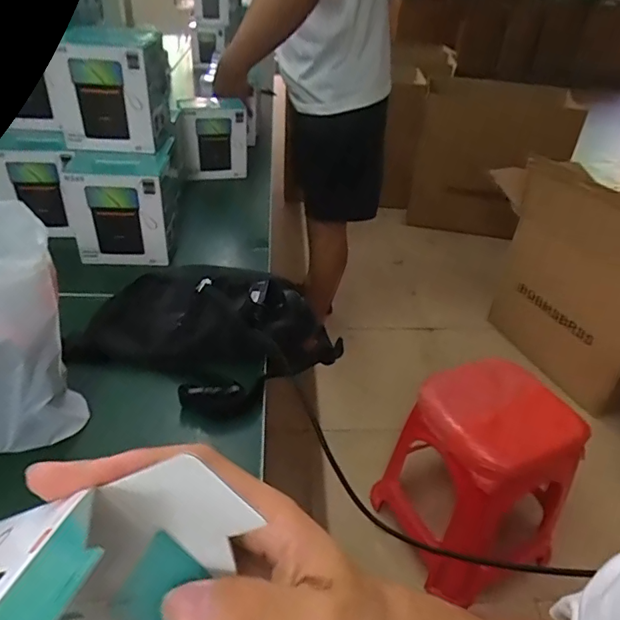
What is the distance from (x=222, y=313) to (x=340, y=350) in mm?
158

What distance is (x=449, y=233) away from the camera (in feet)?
7.872

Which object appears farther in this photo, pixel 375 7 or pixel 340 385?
pixel 340 385

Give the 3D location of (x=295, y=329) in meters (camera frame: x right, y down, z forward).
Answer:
(-0.018, 0.023, 0.607)

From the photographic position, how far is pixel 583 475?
1497mm

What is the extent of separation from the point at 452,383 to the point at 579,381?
1.125 m

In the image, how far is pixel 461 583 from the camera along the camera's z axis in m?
1.059

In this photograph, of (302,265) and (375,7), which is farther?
(302,265)

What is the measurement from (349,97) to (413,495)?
1.075m

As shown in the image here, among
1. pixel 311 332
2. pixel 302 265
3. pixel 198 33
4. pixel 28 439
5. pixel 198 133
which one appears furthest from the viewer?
pixel 302 265

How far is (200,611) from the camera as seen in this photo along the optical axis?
18.5cm

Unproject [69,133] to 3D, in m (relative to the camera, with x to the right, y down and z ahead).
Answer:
(-0.354, -0.261, 0.732)

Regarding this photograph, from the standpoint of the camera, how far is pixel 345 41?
117.6 centimetres

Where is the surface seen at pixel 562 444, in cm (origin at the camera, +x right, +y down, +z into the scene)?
(47.4, 25.2, 93.4)

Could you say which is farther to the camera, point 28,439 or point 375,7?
point 375,7

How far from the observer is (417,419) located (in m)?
1.052

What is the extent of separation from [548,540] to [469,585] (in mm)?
252

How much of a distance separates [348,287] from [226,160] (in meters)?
1.096

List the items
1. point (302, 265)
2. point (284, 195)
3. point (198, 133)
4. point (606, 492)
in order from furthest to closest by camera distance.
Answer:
point (284, 195) → point (302, 265) → point (606, 492) → point (198, 133)

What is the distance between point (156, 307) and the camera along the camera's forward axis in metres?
0.603

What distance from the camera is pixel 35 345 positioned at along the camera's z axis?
434 mm

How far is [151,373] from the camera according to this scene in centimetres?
59.8

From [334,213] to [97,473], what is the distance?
1721 millimetres
